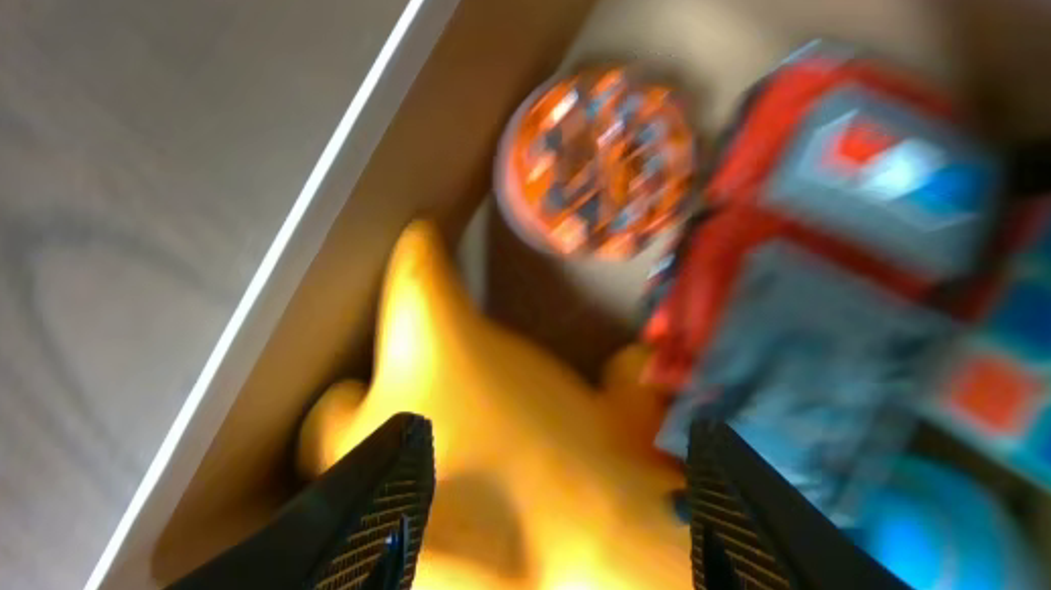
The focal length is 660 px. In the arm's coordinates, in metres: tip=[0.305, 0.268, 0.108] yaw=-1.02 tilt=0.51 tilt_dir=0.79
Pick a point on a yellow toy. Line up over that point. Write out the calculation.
Yellow toy: pixel (550, 524)
Going straight down, the gripper lands at: (593, 388)
Gap right in the image ≈ -0.008 m
Gap up in the image ≈ -0.026 m
Image right, in the arm's axes = (cos(yaw), sin(yaw)) = (cos(-1.02), sin(-1.02)) = (0.523, -0.852)
Image up, in the arm's axes = (-sin(yaw), cos(yaw)) = (0.852, 0.523)
Move = gap right · image right + gap up · image up = -0.008 · (0.523, -0.852) + (-0.026) · (0.852, 0.523) = (-0.026, -0.007) m
New position = tip + move = (0.305, 0.268) + (-0.026, -0.007) = (0.279, 0.261) m
Distance to move = √((-0.026)² + (-0.007)²) = 0.027 m
Lined up before moving (within 0.02 m)? 0.027 ≥ 0.02, so no
